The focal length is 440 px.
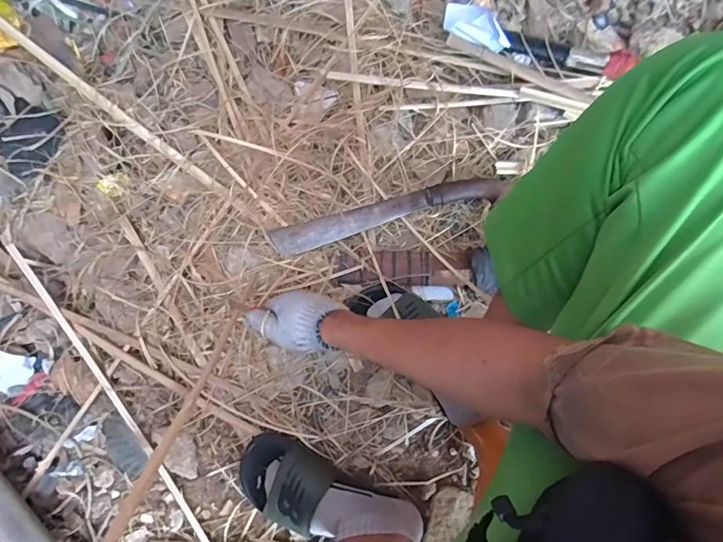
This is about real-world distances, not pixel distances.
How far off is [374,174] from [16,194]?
1.973 ft

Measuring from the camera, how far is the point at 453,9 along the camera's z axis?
2.575 ft

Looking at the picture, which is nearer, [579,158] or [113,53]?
[579,158]

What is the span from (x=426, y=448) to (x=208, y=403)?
1.183 ft

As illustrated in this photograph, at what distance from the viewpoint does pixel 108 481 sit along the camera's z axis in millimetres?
708

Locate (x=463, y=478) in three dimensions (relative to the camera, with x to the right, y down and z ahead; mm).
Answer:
(164, 336, 712)

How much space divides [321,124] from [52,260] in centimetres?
50.5

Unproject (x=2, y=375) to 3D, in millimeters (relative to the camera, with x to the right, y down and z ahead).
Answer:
(-560, 163, 688)

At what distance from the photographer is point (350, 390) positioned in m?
0.72

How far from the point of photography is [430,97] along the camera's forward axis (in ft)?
2.56

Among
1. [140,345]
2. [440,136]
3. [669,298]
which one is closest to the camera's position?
[669,298]

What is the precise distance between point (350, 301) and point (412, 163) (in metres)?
0.27

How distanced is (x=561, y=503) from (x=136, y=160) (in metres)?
0.77

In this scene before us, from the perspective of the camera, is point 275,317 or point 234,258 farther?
point 234,258

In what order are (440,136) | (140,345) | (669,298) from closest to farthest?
(669,298), (140,345), (440,136)

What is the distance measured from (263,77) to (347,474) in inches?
27.31

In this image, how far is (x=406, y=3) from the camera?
0.81 metres

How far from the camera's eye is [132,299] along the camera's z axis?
712mm

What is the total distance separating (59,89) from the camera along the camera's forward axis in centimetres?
74.2

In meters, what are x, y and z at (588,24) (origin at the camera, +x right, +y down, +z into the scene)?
(0.427, -0.463, 0.829)

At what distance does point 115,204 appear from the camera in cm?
74.5

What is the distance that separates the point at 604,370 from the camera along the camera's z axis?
284mm

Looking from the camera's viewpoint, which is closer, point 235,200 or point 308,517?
point 308,517
